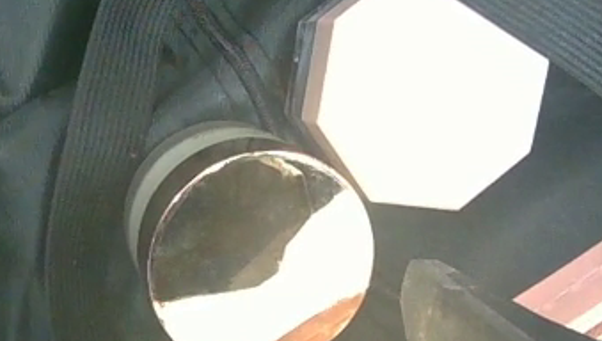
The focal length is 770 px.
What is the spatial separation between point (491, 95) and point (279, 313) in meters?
0.083

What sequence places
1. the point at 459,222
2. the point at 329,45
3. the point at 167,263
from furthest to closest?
the point at 459,222 → the point at 329,45 → the point at 167,263

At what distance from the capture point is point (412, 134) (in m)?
0.209

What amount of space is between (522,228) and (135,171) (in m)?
0.105

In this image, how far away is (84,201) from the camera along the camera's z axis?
0.202 metres

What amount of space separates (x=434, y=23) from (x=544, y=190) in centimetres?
5.5

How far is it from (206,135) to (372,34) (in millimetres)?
49

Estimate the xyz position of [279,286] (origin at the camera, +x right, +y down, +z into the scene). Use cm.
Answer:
(-0.6, 2.8, 18.3)

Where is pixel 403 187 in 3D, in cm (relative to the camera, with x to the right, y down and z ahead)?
(2.7, 0.5, 21.1)

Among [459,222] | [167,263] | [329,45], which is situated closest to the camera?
[167,263]

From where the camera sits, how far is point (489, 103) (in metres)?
0.215

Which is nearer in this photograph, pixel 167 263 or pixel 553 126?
pixel 167 263

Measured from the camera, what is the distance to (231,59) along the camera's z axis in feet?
0.717

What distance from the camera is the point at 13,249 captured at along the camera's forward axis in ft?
0.664

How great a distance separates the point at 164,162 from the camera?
0.650 ft

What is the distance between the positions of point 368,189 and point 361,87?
27 millimetres

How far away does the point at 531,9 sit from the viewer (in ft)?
0.694

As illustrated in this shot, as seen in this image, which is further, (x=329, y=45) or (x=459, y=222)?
(x=459, y=222)

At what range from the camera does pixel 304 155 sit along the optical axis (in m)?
0.179

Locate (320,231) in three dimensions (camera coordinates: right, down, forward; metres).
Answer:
(0.004, 0.014, 0.184)

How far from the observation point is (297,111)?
0.209 meters

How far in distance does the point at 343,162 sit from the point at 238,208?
3.9 cm
